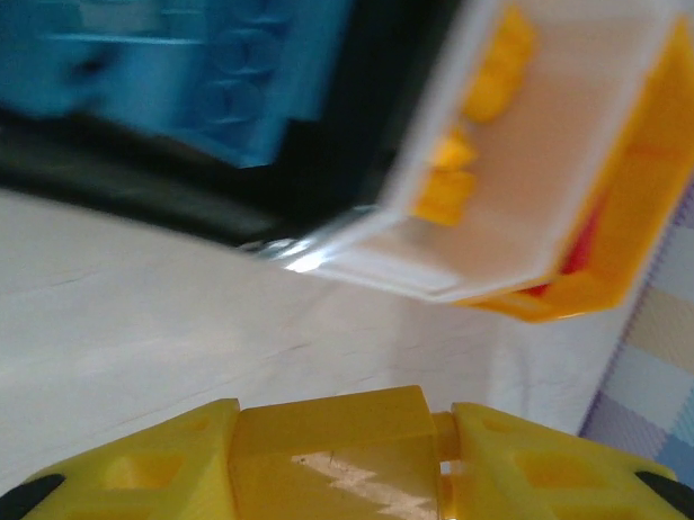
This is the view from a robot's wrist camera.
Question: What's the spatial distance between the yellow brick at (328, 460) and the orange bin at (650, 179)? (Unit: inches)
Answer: Roughly 11.9 inches.

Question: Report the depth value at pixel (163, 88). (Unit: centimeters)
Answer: 13.3 centimeters.

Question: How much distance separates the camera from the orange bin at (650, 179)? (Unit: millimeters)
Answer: It's 286 millimeters away.

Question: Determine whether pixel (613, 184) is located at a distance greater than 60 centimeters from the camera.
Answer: no

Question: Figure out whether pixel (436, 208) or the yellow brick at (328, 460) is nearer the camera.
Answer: The yellow brick at (328, 460), by the look of it.

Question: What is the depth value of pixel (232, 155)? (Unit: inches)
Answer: 5.7 inches.

